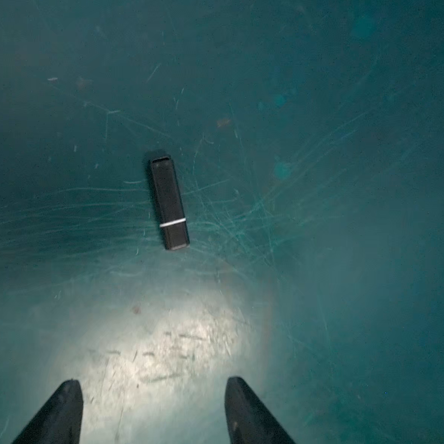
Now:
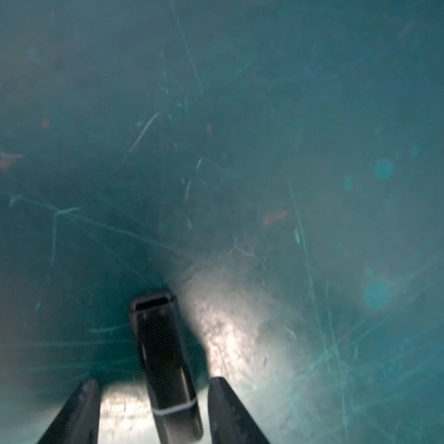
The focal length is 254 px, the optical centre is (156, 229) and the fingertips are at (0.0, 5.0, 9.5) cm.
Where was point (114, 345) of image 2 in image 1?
[138, 192]
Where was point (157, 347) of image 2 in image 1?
[163, 185]
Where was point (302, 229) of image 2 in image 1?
[238, 130]
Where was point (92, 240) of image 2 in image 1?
[127, 129]
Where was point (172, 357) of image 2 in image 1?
[171, 191]
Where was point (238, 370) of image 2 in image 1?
[207, 212]
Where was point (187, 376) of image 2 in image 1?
[180, 205]
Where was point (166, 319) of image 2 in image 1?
[168, 169]
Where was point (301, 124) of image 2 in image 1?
[234, 73]
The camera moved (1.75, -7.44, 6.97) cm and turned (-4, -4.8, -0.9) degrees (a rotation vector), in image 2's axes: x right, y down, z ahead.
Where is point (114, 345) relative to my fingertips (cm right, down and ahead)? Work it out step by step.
Match in image 1: (138, 192)
Lens distortion: small
With the camera's turn undone = (138, 192) rotated by (4, 4.8, 0.9) degrees = (160, 174)
Disparity in y = 174 − 345 = -171 px
Pixels from centre = 174 − 229 = -55 px
Depth = (focal length × move down − pixels from centre × move ahead) ÷ disparity = (254 × (-7.44) − (-55) × 6.97) ÷ (-171) = (-1889.76 − (-383.35)) ÷ (-171) = -1506.41 ÷ (-171) = 8.8 cm
Right of the camera ≈ -1.5 cm
Down from the camera ≈ 3.8 cm
Offset = (right, down, depth) − fingertips = (-1.5, 3.8, 8.8) − (0.0, 5.0, 9.5) = (-1.5, -1.2, -0.7) cm
Between the fingers? maybe
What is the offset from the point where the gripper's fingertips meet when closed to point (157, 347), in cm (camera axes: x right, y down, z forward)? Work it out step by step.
Match in image 1: (163, 185)
Lens distortion: small
With the camera's turn undone = (163, 185) rotated by (4, 4.8, 0.9) degrees = (186, 166)
Disparity in y = 166 − 347 = -181 px
Pixels from centre = 166 − 229 = -63 px
Depth = (focal length × move down − pixels from centre × move ahead) ÷ disparity = (254 × (-7.44) − (-63) × 6.97) ÷ (-181) = (-1889.76 − (-439.11)) ÷ (-181) = -1450.65 ÷ (-181) = 8.0 cm
Right of the camera ≈ 0.0 cm
Down from the camera ≈ 3.5 cm
Offset = (right, down, depth) − fingertips = (0.0, 3.5, 8.0) − (0.0, 5.0, 9.5) = (0.0, -1.5, -1.5) cm
Between the fingers? no
